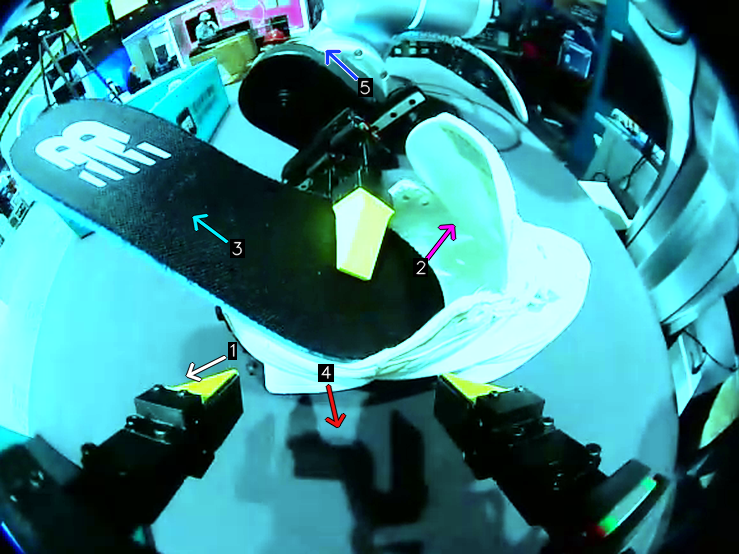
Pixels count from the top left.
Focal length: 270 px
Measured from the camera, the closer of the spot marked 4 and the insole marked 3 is the insole marked 3.
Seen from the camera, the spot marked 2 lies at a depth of 16.3 centimeters.
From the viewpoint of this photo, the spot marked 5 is 17.6 centimeters away.
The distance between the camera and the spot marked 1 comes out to 18.6 centimeters.
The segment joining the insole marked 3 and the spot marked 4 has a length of 16.2 centimeters.
